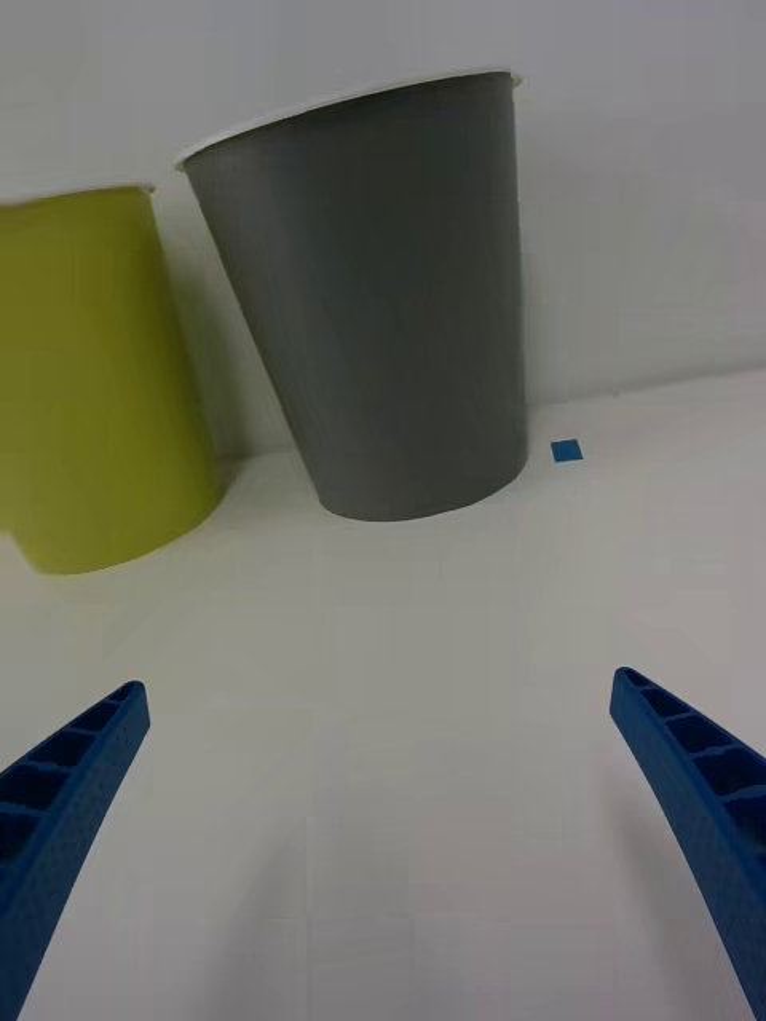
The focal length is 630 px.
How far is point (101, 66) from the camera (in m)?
0.452
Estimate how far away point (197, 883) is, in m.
0.204
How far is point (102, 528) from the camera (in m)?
0.428
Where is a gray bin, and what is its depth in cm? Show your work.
Location: (379, 278)
Opposite edges: (341, 102), (456, 506)
Apparent size = √((456 − 341)² + (506 − 102)²) = 420 px
Physical size ≈ 22.8 cm
Depth = focal length × physical size / apparent size = 630 × 22.8 / 420 = 34.2 cm
